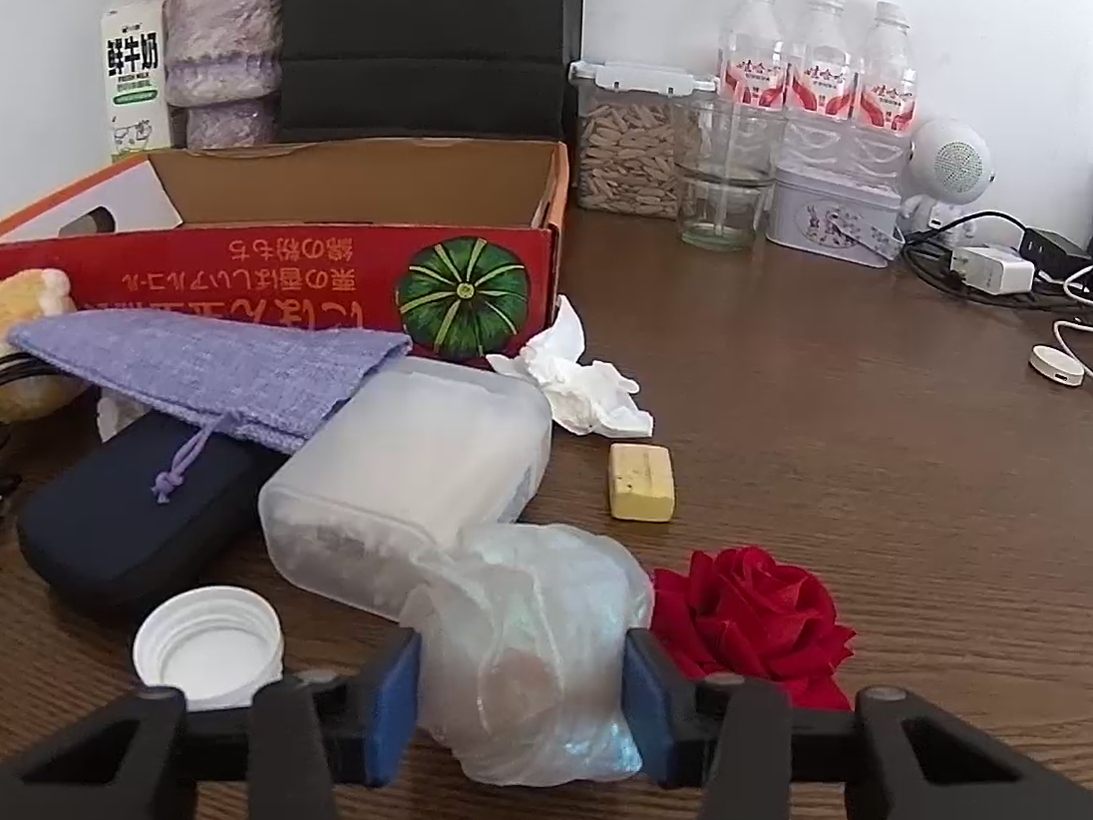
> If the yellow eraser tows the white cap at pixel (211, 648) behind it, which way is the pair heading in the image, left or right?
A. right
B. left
A
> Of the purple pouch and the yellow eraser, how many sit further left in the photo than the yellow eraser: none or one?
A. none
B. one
B
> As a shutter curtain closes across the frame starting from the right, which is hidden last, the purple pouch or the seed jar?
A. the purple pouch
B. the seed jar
A
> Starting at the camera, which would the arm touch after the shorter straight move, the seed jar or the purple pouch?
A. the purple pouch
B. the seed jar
A
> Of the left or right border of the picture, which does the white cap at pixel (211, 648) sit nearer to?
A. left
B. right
A
